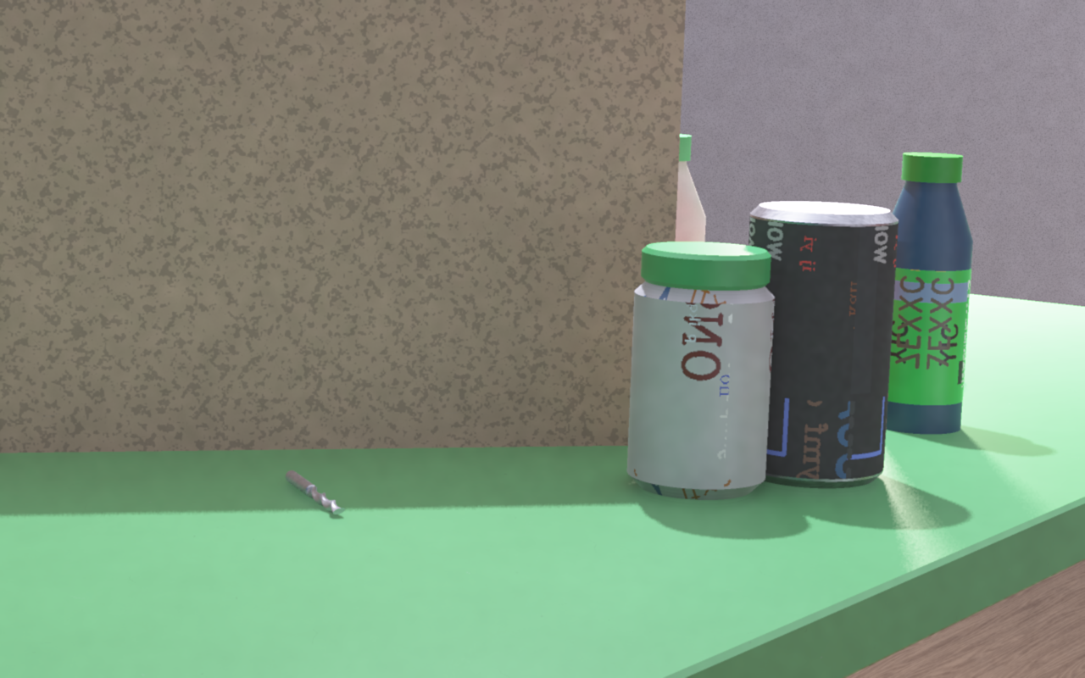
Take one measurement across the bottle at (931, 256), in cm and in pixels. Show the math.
True size ≈ 14.1 cm
Edges: (926, 434), (935, 153)
Size in pixels = sqrt((935 - 926)^2 + (434 - 153)^2) = 281 px
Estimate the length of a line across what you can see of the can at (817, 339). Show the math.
True size ≈ 12.6 cm
Edges: (810, 487), (825, 202)
Size in pixels = sqrt((825 - 810)^2 + (487 - 202)^2) = 285 px
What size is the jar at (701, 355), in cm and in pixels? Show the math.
True size ≈ 11.0 cm
Edges: (695, 499), (706, 243)
Size in pixels = sqrt((706 - 695)^2 + (499 - 243)^2) = 256 px
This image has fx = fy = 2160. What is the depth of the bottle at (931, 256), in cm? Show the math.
Depth = focal length * true size / size in pixels = 2160 * 14.1 / 281 = 108.4 cm
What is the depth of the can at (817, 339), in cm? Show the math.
Depth = focal length * true size / size in pixels = 2160 * 12.6 / 285 = 95.5 cm
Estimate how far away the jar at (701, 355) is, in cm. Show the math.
Depth = focal length * true size / size in pixels = 2160 * 11.0 / 256 = 92.8 cm
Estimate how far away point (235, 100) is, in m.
0.969
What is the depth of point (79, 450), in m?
0.977
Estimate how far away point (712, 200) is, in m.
5.829
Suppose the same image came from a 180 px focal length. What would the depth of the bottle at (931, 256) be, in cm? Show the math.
Depth = focal length * true size / size in pixels = 180 * 14.1 / 281 = 9.0 cm
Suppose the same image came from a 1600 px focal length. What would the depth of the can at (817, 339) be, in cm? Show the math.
Depth = focal length * true size / size in pixels = 1600 * 12.6 / 285 = 70.7 cm
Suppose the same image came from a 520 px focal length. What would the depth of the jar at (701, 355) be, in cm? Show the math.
Depth = focal length * true size / size in pixels = 520 * 11.0 / 256 = 22.3 cm
